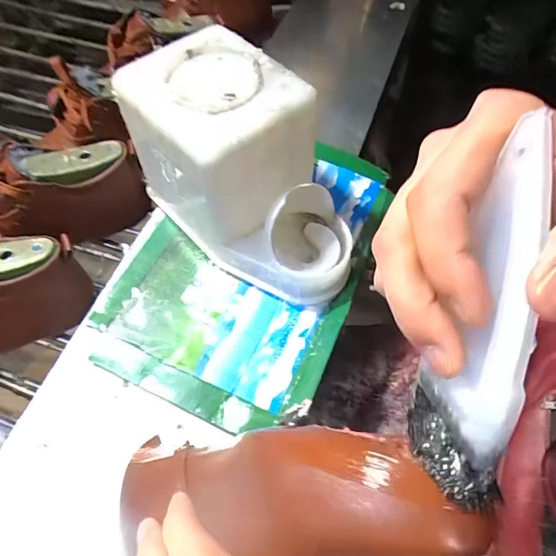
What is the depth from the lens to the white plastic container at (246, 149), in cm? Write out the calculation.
Opposite edges: (210, 25), (307, 306)
True size across the view ≈ 29.2 cm
Apparent size = √((307 − 210)² + (306 − 25)²) = 297 px
Focal length ≈ 410 px
Distance from the camera = focal length × true size / apparent size = 410 × 29.2 / 297 = 40.3 cm
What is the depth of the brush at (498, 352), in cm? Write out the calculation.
Opposite edges: (541, 107), (452, 503)
True size across the view ≈ 15.5 cm
Apparent size = √((541 − 452)² + (503 − 107)²) = 406 px
Distance from the camera = focal length × true size / apparent size = 410 × 15.5 / 406 = 15.7 cm
